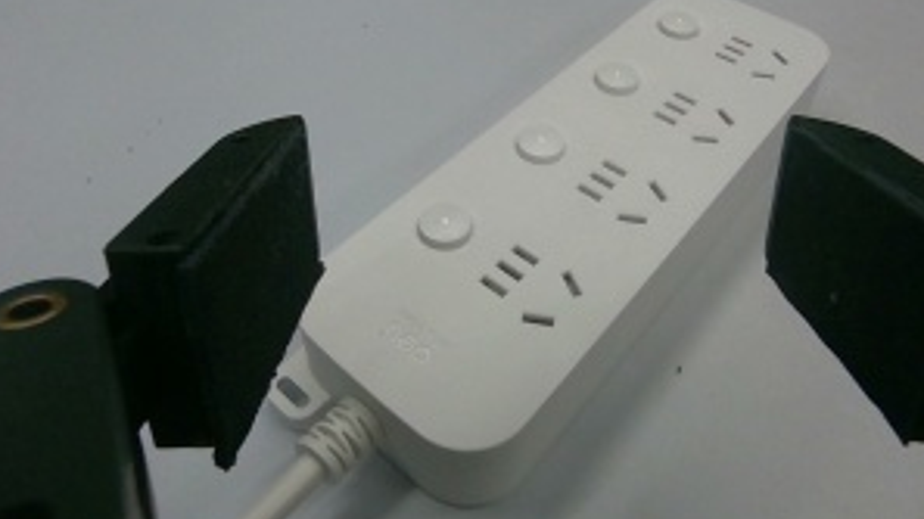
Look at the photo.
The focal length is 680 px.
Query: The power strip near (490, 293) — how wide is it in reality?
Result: About 7.2 centimetres.
